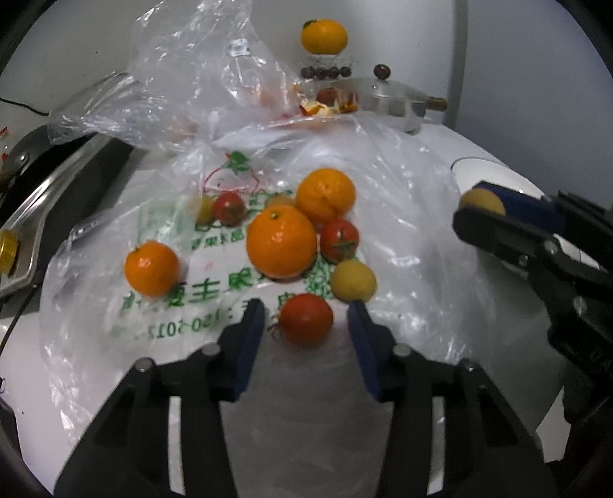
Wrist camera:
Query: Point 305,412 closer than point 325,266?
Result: yep
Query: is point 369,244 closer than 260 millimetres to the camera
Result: yep
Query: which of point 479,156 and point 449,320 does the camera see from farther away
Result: point 479,156
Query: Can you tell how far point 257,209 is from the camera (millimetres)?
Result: around 192 millimetres
